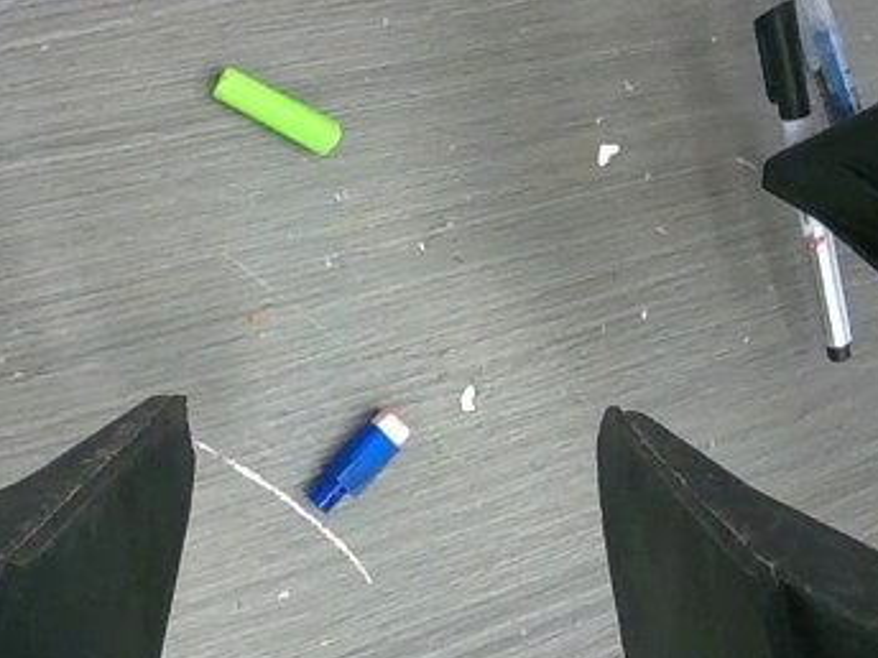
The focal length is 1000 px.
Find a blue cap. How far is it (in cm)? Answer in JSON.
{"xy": [358, 460], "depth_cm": 33.2}
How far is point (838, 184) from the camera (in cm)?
33.7
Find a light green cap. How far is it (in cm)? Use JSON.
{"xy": [276, 113], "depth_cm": 32.1}
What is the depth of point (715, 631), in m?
0.094
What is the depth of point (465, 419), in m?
0.359
